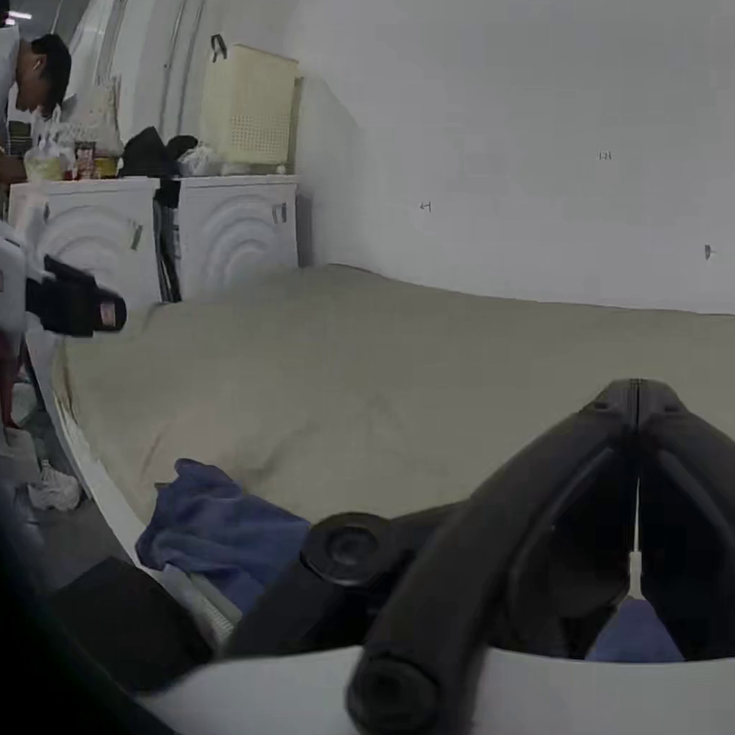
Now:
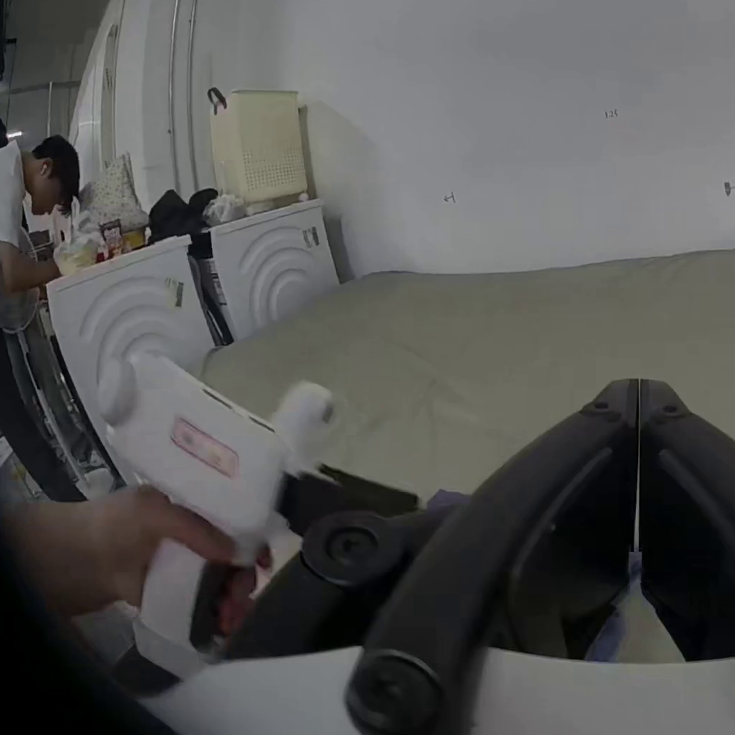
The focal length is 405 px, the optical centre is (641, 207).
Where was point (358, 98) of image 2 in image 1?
[357, 83]
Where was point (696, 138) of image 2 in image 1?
[685, 196]
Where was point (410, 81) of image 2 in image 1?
[412, 79]
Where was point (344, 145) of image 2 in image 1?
[333, 127]
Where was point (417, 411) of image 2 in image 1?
[356, 425]
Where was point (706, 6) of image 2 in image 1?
[719, 67]
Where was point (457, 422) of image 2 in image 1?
[397, 446]
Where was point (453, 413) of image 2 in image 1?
[394, 436]
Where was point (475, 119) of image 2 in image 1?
[469, 132]
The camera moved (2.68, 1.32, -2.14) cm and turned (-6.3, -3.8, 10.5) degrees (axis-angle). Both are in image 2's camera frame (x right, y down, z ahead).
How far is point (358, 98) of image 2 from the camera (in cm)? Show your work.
Match in image 1: (357, 83)
Lens distortion: too large to triangulate
Depth by eye ≈ 136.7 cm
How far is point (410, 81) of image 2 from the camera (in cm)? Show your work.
Match in image 1: (412, 79)
Lens distortion: too large to triangulate
Depth by eye ≈ 133.2 cm
